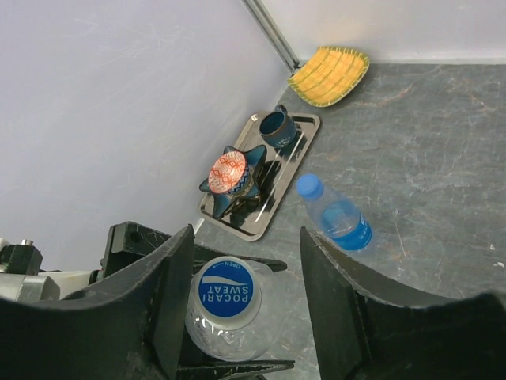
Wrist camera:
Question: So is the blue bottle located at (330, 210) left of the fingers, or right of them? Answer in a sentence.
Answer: From the hand's current position, the blue bottle located at (330, 210) is to the right.

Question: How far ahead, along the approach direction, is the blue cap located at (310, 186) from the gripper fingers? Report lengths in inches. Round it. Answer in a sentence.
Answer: The axial distance from the jaws to the blue cap located at (310, 186) is 7 in.

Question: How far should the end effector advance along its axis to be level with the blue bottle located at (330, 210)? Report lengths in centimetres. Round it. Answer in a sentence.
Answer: The approach-axis offset between the TCP and the blue bottle located at (330, 210) is 18 cm.

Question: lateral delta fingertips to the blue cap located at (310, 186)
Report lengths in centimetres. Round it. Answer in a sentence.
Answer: The TCP must translate sideways to align with the blue cap located at (310, 186), by 8 cm to the right.

